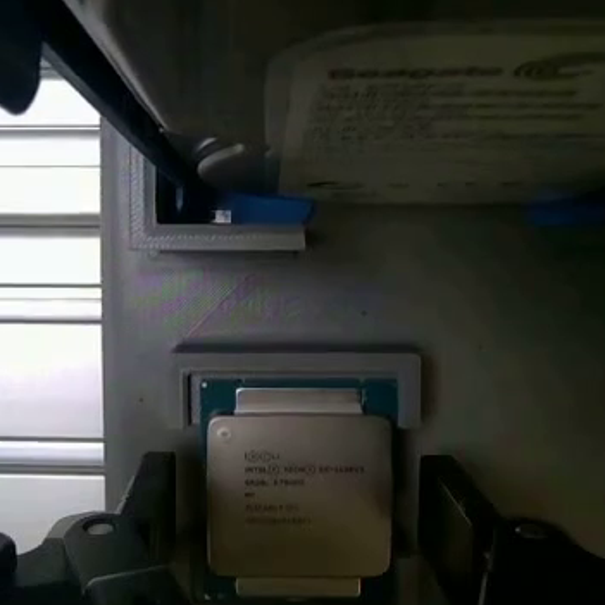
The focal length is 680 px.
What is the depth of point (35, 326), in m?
0.171
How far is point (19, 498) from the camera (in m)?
0.173
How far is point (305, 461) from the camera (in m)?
0.149
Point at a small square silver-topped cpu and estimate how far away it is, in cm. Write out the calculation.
Location: (300, 485)
Edge pixels: (207, 495), (392, 495)
Apparent size = 392 - 207 = 185 px
True size: about 4.1 cm
Depth = focal length * true size / apparent size = 680 * 4.1 / 185 = 15.1 cm
